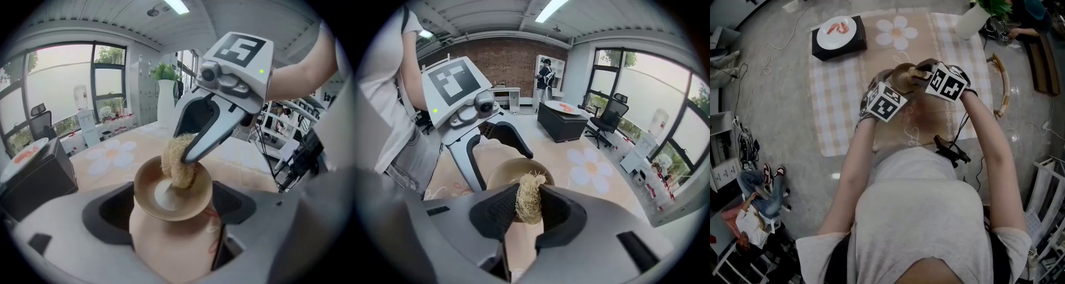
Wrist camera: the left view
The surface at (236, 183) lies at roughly 153 millimetres from the camera.
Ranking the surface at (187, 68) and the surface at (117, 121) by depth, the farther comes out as the surface at (187, 68).
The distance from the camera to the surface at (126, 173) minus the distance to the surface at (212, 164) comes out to -40 millimetres.
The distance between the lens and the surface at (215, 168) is 194 millimetres.
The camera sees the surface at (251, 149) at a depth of 282 millimetres.
